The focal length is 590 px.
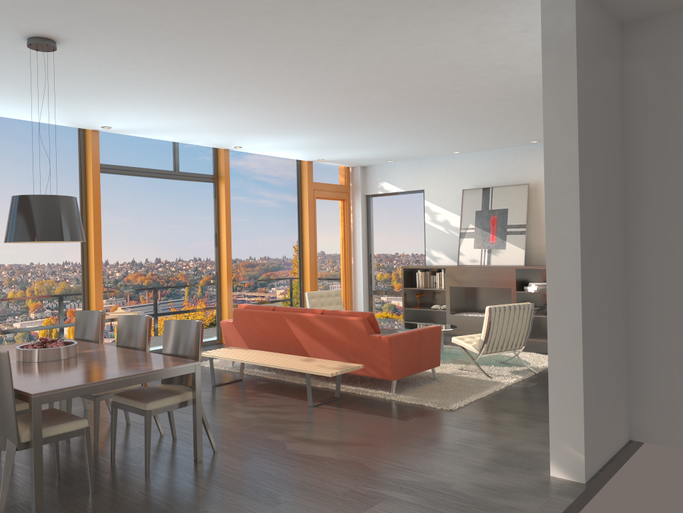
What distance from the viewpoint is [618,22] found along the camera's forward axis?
4417mm

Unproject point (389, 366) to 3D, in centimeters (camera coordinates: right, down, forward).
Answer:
(47, 113, 583)

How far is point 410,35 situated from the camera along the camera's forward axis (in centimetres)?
460

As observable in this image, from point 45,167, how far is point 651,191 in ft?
22.6

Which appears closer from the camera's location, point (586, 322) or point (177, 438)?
point (586, 322)

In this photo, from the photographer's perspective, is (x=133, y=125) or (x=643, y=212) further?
(x=133, y=125)

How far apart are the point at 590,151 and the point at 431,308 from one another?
22.4ft

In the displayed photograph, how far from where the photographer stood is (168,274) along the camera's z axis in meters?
8.93

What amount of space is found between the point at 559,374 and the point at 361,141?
237 inches

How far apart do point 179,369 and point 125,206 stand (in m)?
4.92

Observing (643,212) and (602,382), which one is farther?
(643,212)

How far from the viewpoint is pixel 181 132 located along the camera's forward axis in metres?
8.15

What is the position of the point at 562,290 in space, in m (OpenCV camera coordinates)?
(1.41, 0.25, 3.76)

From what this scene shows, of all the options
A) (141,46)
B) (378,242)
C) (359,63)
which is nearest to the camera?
(141,46)

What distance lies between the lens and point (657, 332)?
436 centimetres

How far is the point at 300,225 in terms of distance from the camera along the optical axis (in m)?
11.1

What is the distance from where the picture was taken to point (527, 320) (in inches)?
270

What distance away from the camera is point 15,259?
7.27 metres

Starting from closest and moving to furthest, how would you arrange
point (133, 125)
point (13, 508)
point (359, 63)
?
point (13, 508) < point (359, 63) < point (133, 125)

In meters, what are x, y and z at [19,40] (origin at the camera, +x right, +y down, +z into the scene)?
(-2.46, -1.61, 4.53)

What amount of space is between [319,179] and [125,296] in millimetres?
4514

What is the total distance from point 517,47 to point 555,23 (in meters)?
1.20

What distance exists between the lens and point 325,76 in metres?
5.65
